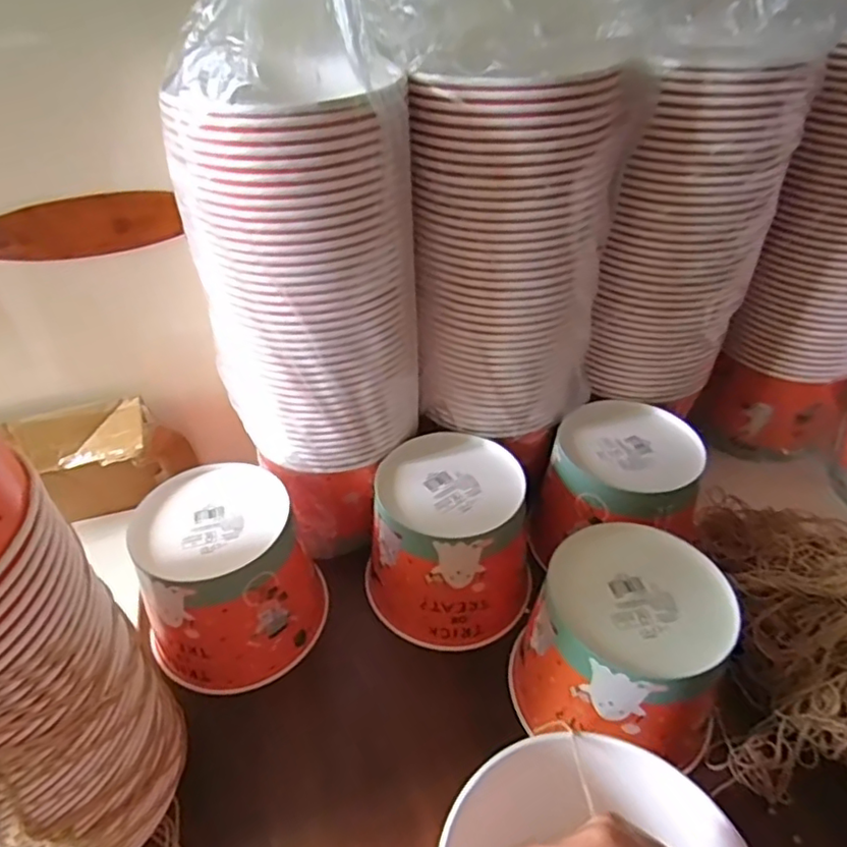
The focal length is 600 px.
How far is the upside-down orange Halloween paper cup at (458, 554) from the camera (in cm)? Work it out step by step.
Edges: (448, 432), (448, 651)
Actual span ≈ 20.4 cm
Span in the image = 651 - 432 = 219 px
Distance = focal length × actual span / span in the image = 600 × 20.4 / 219 = 55.9 cm
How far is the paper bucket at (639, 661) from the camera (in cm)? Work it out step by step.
Edges: (657, 528), (596, 734)
Actual span ≈ 16.7 cm
Span in the image = √((657 - 596)² + (734 - 528)²) = 215 px
Distance = focal length × actual span / span in the image = 600 × 16.7 / 215 = 46.6 cm
